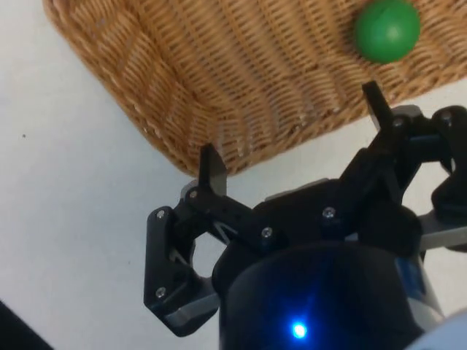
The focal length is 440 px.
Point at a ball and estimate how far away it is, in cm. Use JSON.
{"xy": [387, 28], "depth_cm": 29.5}
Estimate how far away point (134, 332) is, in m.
0.592
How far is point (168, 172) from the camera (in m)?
0.428
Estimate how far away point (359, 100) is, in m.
0.314
